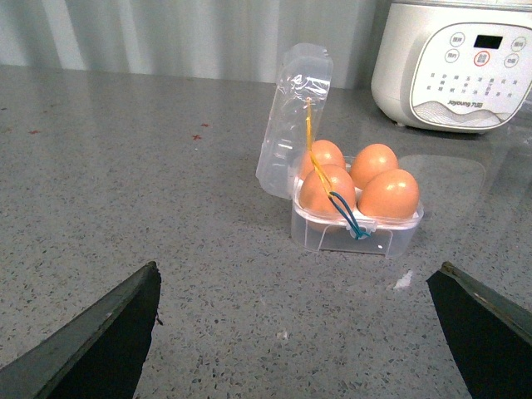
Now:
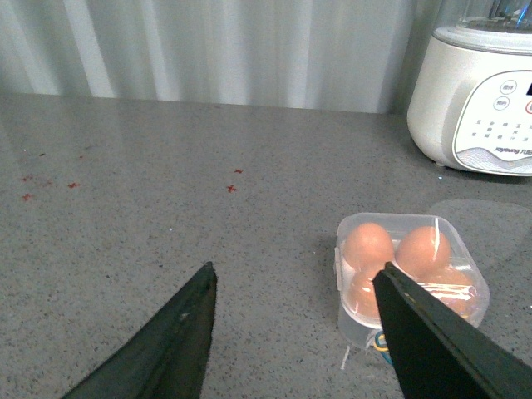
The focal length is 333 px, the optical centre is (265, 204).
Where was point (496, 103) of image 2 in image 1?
[447, 56]
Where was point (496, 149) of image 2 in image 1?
[449, 102]
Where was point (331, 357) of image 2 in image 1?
[282, 257]
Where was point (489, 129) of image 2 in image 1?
[442, 82]
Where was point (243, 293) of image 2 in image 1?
[199, 211]
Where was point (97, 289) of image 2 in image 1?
[51, 208]
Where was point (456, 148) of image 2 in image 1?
[413, 102]
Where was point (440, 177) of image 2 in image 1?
[400, 134]
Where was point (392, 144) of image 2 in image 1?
[357, 110]
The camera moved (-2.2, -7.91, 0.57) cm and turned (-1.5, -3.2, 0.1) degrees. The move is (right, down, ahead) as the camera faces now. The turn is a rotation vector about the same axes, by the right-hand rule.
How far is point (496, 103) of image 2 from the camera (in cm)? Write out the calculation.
Match in image 1: (447, 56)
Lens distortion: small
Corrected for the turn = (447, 56) rotated by (1.5, 3.2, -0.1) degrees = (474, 40)
Parallax in y = 40 - 103 = -63 px
Pixels from centre = 40 - 204 = -164 px
Depth = (focal length · move down - pixels from centre · move ahead) / parallax = (333 · (-7.91) - (-164) · 0.57) / (-63) = (-2634.03 - (-93.48)) / (-63) = -2540.55 / (-63) = 40.3 cm
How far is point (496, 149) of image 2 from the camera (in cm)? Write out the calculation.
Match in image 1: (449, 102)
Lens distortion: small
Corrected for the turn = (449, 102) rotated by (1.5, 3.2, -0.1) degrees = (476, 88)
Parallax in y = 88 - 149 = -61 px
Pixels from centre = 88 - 204 = -116 px
Depth = (focal length · move down - pixels from centre · move ahead) / parallax = (333 · (-7.91) - (-116) · 0.57) / (-61) = (-2634.03 - (-66.12)) / (-61) = -2567.91 / (-61) = 42.1 cm
